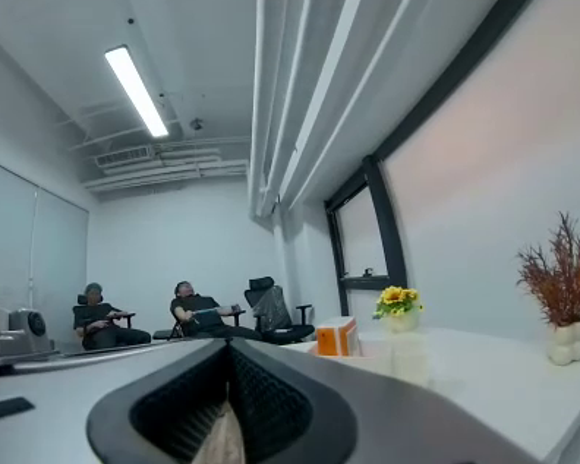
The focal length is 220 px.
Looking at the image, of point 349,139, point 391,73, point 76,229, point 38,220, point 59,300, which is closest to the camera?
point 391,73

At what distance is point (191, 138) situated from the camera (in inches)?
120.34

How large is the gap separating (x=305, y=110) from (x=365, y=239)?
115.6 cm

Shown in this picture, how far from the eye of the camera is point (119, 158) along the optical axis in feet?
8.523

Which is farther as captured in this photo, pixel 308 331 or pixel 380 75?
pixel 308 331

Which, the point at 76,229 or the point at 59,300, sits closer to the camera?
the point at 59,300

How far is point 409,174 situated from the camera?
4.401 ft

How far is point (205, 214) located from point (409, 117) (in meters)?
2.961

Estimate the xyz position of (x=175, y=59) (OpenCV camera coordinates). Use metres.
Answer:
(-1.109, -1.871, 1.771)

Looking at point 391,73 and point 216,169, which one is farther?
point 216,169

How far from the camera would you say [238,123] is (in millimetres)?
2998

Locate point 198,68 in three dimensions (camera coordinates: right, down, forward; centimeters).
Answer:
(-91.4, -184.3, 196.8)

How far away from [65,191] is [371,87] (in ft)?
12.478

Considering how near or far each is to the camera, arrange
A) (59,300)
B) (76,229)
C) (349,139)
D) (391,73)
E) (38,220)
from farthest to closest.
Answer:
(76,229), (59,300), (38,220), (349,139), (391,73)

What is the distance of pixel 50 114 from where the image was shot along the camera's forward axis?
5.528 feet

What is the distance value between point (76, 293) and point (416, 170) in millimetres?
4177

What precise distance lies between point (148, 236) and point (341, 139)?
307.0cm

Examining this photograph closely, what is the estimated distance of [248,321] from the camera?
3.095 meters

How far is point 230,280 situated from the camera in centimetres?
315.1

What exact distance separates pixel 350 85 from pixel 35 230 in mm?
3509

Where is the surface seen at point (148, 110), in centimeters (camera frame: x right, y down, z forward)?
(-138.6, -128.6, 178.8)

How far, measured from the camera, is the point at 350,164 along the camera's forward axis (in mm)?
1724

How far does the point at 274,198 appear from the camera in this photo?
2.707 meters
